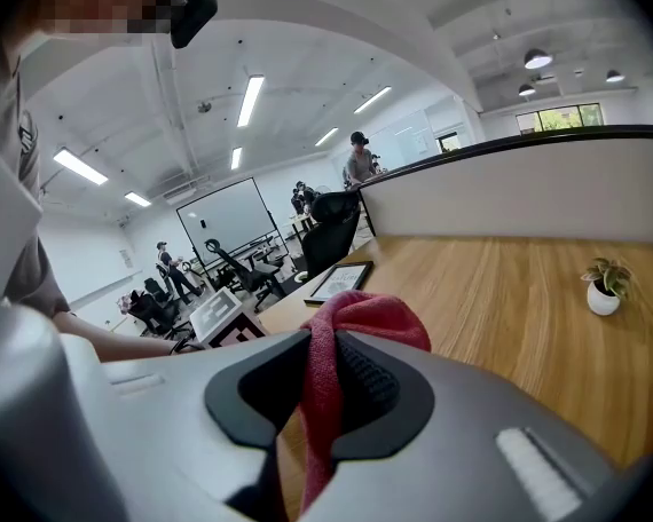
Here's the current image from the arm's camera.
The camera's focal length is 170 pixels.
range the red cloth located at (362, 313) to the point at (433, 136): 5.40 m.
3D dist the point at (396, 107) to the point at (203, 234): 5.63 m.
depth of the point at (330, 261): 1.07 m.
camera proximity the point at (315, 260) vs the red cloth located at (362, 313): The red cloth located at (362, 313).
the point at (323, 165) depth estimate: 5.76 m.
